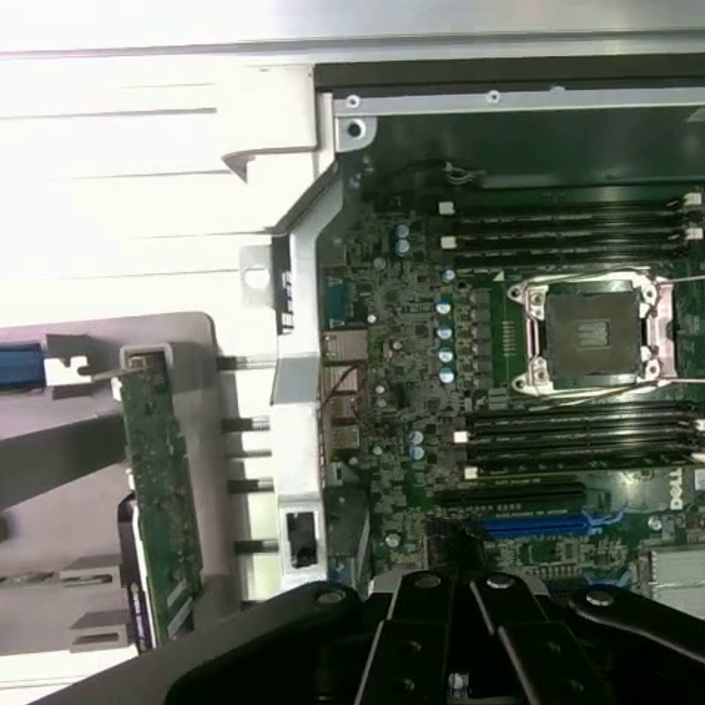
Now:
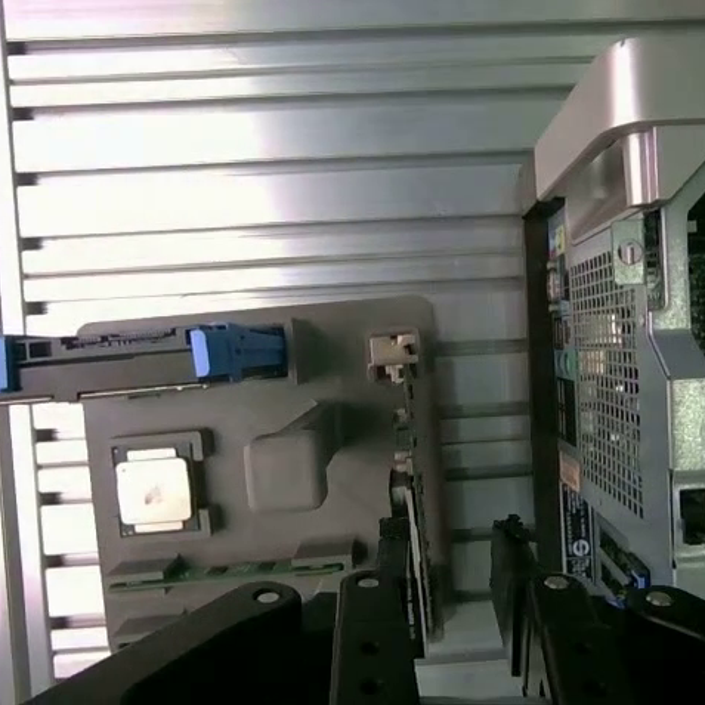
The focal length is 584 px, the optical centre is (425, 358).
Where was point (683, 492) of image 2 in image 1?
[290, 516]
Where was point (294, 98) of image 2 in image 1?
[76, 116]
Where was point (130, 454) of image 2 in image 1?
out of view
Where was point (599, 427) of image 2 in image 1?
hidden
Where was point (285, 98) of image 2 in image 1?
[68, 116]
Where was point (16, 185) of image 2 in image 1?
out of view
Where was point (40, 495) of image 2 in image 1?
out of view
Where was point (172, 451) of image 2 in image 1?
out of view
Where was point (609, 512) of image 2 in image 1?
hidden
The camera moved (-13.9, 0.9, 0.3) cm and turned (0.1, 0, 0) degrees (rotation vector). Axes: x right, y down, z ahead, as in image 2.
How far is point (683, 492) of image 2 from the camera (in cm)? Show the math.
Match in image 1: (290, 516)
Lens distortion: small
Without the rotation = (290, 516) rotated by (-0.1, 0, 0) degrees = (290, 517)
Shift in x = 290 - 683 = -393 px
Pixels from centre = 290 - 425 = -135 px
Depth = (focal length × move right - pixels from centre × move ahead) / shift = (584 × (-13.9) - (-135) × 0.3) / (-393) = (-8117.6 - (-40.5)) / (-393) = -8077.1 / (-393) = 20.6 cm
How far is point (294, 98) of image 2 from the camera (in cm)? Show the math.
Match in image 1: (76, 116)
Lens distortion: small
Without the rotation = (76, 116) rotated by (-0.1, 0, 0) degrees = (76, 117)
Shift in x = 76 - 294 = -218 px
Pixels from centre = 76 - 425 = -349 px
Depth = (focal length × move right - pixels from centre × move ahead) / shift = (584 × (-13.9) - (-349) × 0.3) / (-218) = (-8117.6 - (-104.7)) / (-218) = -8012.9 / (-218) = 36.8 cm
